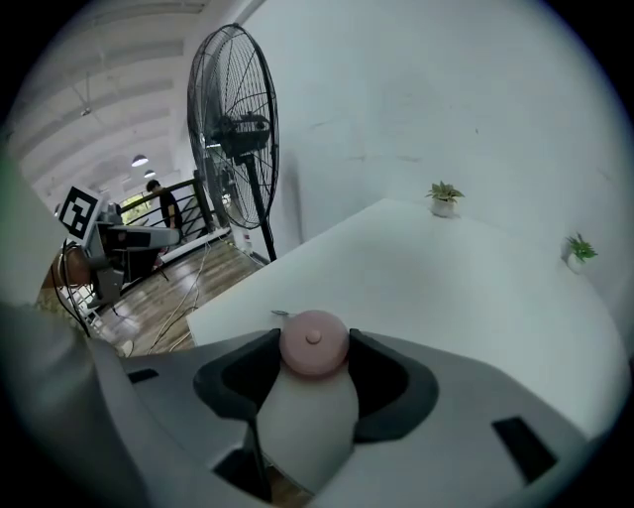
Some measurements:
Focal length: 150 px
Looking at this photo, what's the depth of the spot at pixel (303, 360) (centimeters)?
Looks like 8.2cm.

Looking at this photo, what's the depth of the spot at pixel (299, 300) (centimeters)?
Looks like 14.6cm.

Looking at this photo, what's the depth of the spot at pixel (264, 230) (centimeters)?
Looks like 67.7cm.

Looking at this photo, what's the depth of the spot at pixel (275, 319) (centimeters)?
Looks like 12.8cm.

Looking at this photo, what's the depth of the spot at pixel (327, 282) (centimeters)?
Looks like 16.5cm.

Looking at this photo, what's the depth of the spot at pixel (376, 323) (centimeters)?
Looks like 11.7cm.

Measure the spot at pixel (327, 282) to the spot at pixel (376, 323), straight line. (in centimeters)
Looks like 6.9cm.

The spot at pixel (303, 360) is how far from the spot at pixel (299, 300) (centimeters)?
Estimated: 6.8cm.

